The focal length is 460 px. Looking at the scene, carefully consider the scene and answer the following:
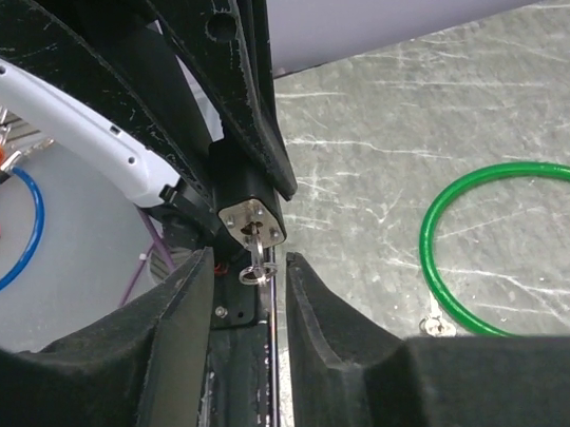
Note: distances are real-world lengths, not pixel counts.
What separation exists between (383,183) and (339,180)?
0.051m

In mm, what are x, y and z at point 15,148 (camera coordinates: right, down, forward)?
(-472, -115, 774)

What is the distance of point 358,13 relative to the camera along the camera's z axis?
0.603 meters

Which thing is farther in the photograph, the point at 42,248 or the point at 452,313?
the point at 42,248

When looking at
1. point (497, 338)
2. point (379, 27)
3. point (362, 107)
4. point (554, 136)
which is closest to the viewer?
point (497, 338)

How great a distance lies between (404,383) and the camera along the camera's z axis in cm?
3.3

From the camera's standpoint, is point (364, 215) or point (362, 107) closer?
point (364, 215)

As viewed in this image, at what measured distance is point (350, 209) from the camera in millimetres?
502

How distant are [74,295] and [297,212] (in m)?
0.298

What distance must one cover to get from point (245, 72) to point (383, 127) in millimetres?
439

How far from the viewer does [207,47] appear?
119 mm

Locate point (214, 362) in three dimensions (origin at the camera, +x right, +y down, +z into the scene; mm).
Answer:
(-71, 149, 459)

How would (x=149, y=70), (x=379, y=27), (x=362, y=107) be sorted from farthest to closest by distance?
(x=379, y=27) → (x=362, y=107) → (x=149, y=70)

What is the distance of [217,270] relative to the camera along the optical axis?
0.498 metres

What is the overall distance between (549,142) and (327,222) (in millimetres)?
236

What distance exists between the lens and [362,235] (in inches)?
18.98

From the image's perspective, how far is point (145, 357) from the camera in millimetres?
69

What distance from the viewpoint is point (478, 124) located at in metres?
0.504

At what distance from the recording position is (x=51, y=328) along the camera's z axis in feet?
1.795

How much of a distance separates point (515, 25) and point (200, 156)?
0.543m

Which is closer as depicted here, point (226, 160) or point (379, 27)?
point (226, 160)

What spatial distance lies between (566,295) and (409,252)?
134 mm

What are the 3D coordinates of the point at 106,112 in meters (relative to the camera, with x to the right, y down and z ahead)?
(-0.052, -0.030, 0.131)
